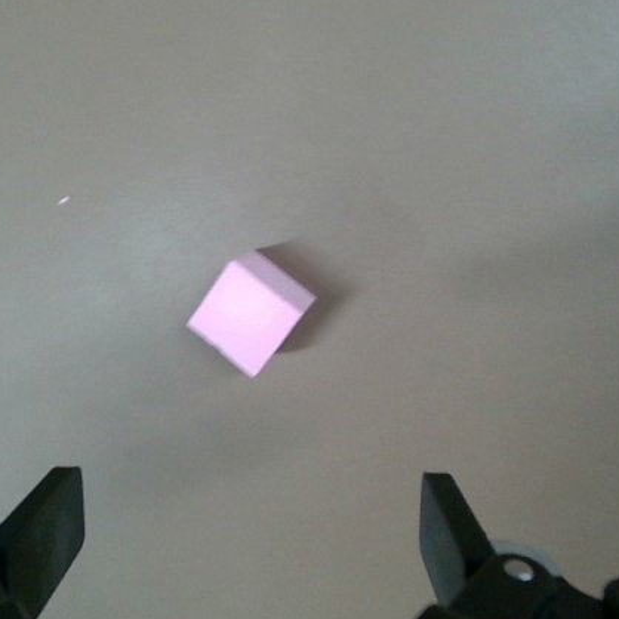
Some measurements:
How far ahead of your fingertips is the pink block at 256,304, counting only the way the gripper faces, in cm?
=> Close to 23.9 centimetres.
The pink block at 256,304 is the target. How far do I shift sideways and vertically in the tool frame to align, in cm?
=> Move the gripper 1.2 centimetres left and 2.8 centimetres up.
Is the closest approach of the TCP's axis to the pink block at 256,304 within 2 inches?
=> yes
